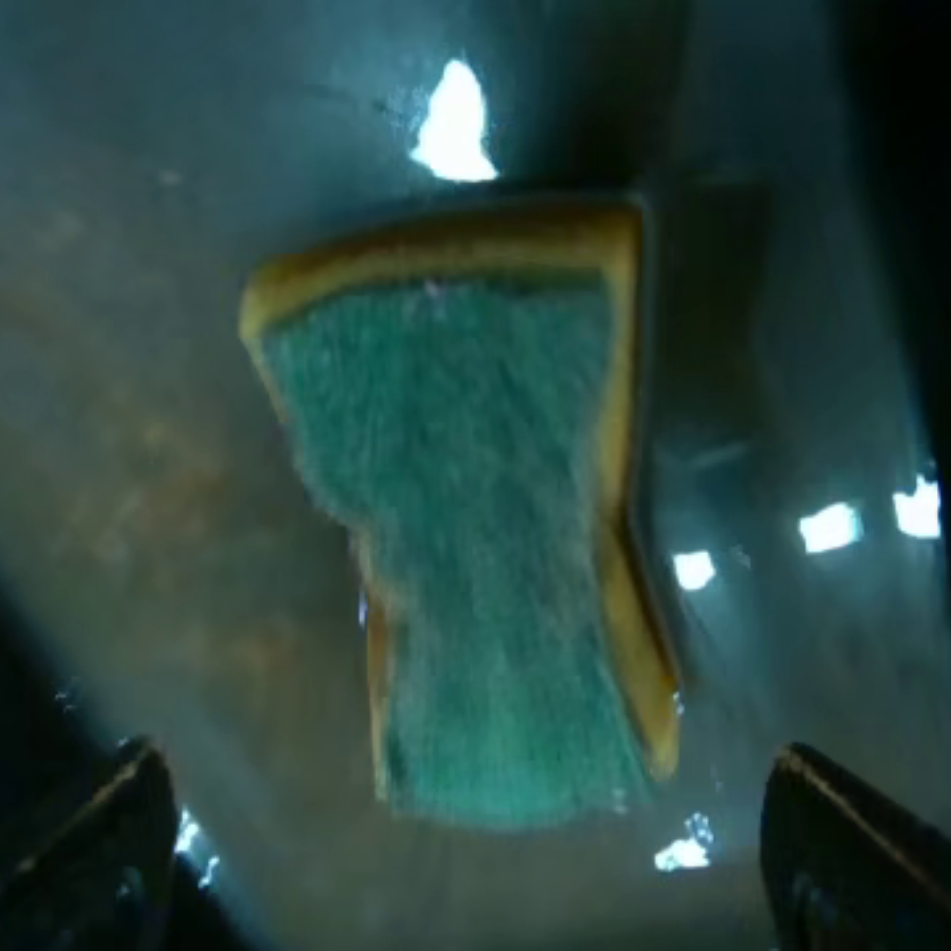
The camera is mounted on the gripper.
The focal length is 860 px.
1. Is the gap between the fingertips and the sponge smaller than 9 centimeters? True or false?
true
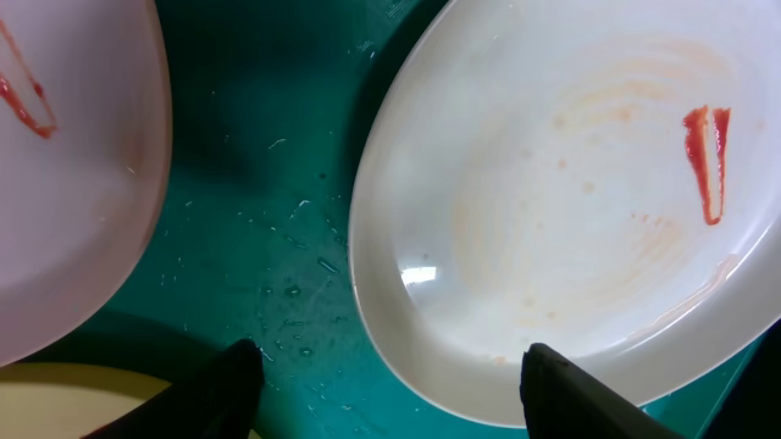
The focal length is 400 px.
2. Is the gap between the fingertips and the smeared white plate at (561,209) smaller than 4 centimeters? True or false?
false
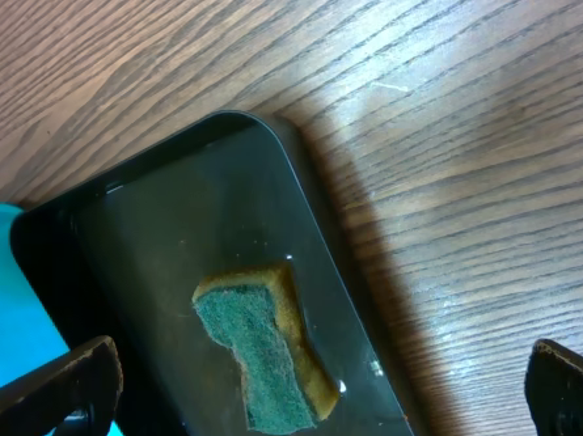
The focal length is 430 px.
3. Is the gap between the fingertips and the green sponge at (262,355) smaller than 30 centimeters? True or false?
true
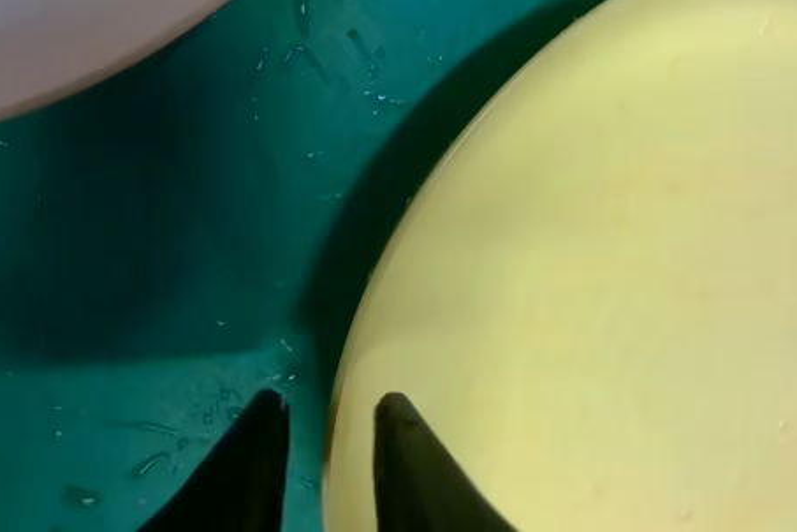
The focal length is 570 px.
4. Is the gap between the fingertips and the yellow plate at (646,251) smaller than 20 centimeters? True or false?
true
